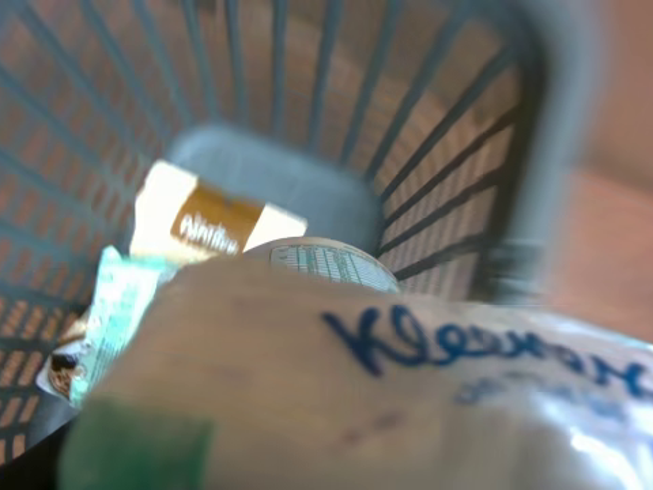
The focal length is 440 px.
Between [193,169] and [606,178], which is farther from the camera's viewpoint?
[606,178]

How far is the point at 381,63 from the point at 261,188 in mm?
197

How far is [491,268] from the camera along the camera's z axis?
0.197 m

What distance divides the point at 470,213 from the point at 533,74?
0.072 m

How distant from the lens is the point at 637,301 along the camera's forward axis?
464mm

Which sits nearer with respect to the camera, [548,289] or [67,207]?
[67,207]

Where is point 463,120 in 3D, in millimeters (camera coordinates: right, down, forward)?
(77, -71, 253)

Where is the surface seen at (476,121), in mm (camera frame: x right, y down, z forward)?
(81, -67, 243)

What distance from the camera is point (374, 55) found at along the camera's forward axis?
24.5 cm

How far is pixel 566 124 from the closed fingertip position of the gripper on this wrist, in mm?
163

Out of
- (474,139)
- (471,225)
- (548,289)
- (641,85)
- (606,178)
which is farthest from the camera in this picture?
(606,178)

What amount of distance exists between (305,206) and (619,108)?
1.052 feet

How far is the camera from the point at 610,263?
18.55 inches

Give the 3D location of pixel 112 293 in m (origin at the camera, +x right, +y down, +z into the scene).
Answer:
(-0.164, 0.037, 0.332)

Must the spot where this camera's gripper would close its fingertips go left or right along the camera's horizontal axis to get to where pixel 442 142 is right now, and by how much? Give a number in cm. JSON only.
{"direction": "right", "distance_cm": 7.7}

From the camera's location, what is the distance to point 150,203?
1.251 feet

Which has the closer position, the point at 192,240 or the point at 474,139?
the point at 474,139

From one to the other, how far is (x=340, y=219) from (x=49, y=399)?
29.1cm

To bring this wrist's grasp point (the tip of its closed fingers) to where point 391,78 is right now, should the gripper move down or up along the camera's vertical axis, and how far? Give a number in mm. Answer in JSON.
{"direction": "up", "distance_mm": 131}

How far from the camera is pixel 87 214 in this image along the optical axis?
0.322 meters

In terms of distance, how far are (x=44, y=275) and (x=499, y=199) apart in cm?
29.6

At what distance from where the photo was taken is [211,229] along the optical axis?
38.3cm

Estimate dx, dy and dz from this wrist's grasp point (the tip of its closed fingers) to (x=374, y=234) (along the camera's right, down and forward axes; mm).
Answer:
(49, -43, 320)

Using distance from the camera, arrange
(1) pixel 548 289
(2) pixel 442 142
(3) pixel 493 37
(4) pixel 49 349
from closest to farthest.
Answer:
1. (3) pixel 493 37
2. (2) pixel 442 142
3. (4) pixel 49 349
4. (1) pixel 548 289

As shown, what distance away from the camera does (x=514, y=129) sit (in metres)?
0.211

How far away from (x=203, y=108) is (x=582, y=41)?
30.1cm

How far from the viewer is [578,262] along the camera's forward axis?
46.8 centimetres
